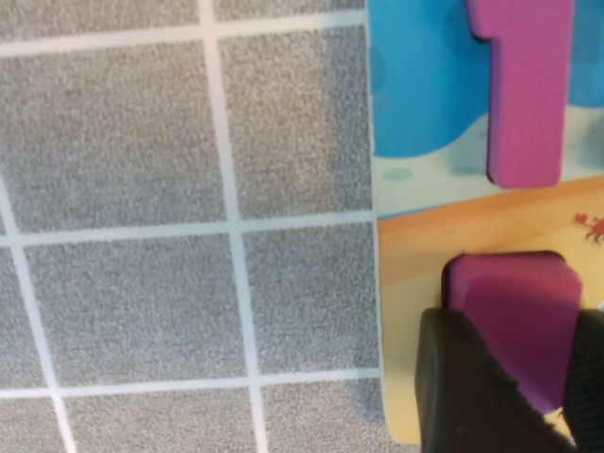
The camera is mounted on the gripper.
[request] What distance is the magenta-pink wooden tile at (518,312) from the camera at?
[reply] ~113 millimetres
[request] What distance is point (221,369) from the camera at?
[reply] ~137 millimetres
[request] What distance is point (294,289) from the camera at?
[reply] ~129 millimetres
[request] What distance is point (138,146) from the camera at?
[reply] ~121 millimetres
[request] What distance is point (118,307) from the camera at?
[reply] ~133 millimetres
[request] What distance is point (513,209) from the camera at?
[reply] ~114 millimetres
